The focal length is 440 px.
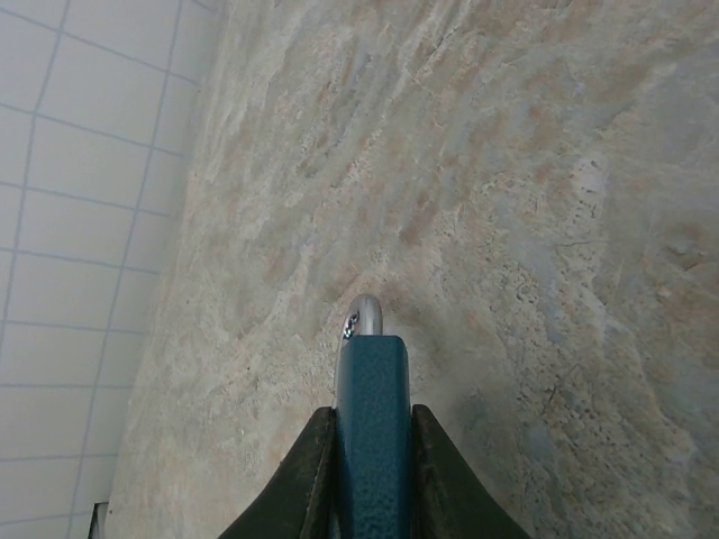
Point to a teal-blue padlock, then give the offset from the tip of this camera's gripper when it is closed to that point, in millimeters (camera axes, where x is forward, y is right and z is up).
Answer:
(371,376), offset (-17, -1, 16)

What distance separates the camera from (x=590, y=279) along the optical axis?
0.084 m

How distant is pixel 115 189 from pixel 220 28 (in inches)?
8.05

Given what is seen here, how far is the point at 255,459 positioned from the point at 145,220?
386mm

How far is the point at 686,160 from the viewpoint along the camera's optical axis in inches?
2.91

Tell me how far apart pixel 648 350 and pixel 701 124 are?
0.039m

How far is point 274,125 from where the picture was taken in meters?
0.241

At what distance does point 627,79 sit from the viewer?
0.085 metres

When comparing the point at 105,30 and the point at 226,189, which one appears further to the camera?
the point at 105,30

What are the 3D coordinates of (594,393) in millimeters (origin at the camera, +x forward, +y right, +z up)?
(80, 42, -23)

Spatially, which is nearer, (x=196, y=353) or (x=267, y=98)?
(x=267, y=98)

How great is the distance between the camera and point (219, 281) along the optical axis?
0.890ft

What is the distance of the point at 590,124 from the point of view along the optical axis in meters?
0.089

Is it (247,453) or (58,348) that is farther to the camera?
(58,348)

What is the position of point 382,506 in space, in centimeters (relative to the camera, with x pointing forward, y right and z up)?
(6.9, 0.3, -3.7)

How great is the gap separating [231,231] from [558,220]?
21.5 cm

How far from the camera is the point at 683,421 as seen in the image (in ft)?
0.224

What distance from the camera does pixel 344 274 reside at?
15.6 cm
